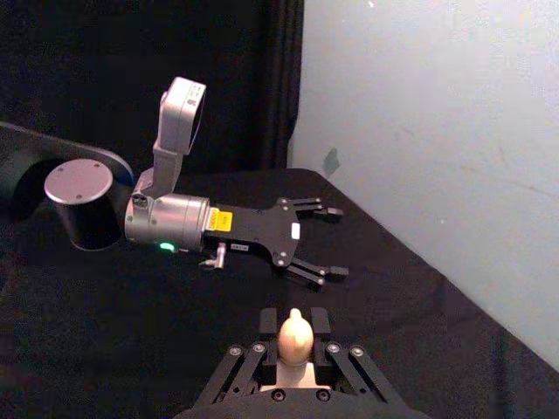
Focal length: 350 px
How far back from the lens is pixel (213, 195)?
Roughly 27.6in.

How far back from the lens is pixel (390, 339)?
Roughly 16.2in.

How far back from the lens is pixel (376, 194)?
Roughly 26.2in.

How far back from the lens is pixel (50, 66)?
Roughly 28.6in.

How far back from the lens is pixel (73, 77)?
Roughly 29.5in.

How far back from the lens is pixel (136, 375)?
Roughly 13.2in.

